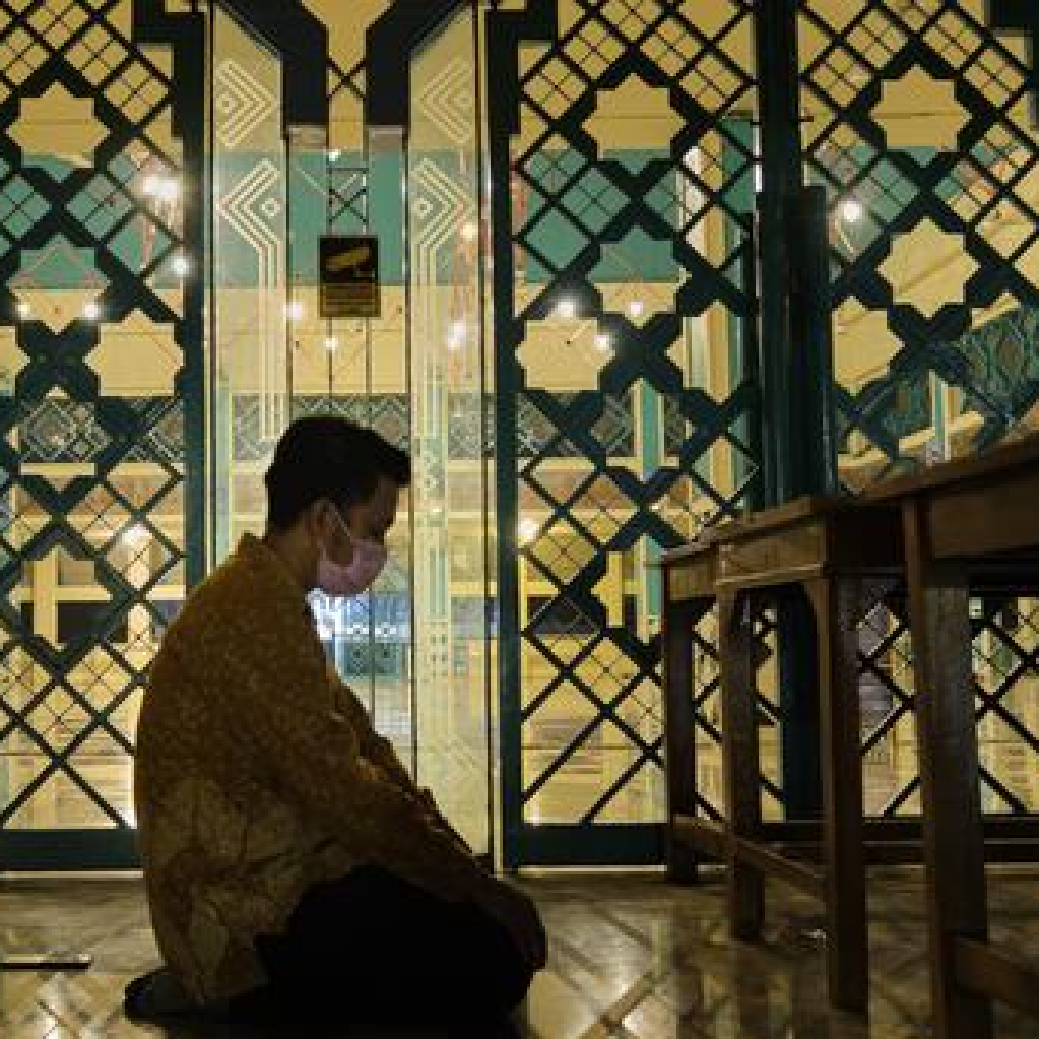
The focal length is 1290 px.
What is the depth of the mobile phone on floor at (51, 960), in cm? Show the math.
Edges: (0, 961), (92, 961)
Physical size: about 21.2 cm
Size in pixels = 92 - 0 = 92 px
Distance = focal length * physical size / size in pixels = 1290 * 21.2 / 92 = 297.3 cm
